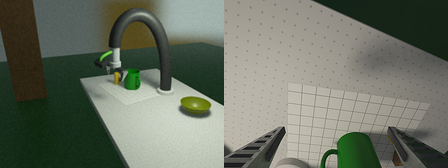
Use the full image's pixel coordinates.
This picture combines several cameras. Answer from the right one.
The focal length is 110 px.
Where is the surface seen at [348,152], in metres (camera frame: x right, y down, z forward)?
(0.025, 0.140, 0.217)

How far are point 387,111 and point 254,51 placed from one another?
0.290 metres

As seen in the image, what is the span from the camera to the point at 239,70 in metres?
0.197

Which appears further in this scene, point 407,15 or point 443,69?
point 407,15

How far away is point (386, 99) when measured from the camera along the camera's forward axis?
0.748ft

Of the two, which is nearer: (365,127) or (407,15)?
(365,127)

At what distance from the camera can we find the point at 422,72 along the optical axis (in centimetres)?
20.8

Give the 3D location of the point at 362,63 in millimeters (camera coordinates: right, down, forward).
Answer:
(50, -38, 198)

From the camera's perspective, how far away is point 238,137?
25.6 cm

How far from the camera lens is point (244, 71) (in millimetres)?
198

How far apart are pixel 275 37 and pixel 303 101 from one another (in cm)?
12.8

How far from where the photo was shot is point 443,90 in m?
0.223

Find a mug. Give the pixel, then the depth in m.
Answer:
(354,152), 0.212 m

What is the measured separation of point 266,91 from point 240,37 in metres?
0.102

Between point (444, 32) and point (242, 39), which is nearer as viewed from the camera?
point (242, 39)

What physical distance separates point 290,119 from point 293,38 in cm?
17.2

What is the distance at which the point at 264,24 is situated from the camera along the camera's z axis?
17.1cm

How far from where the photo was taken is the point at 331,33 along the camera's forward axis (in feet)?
0.585
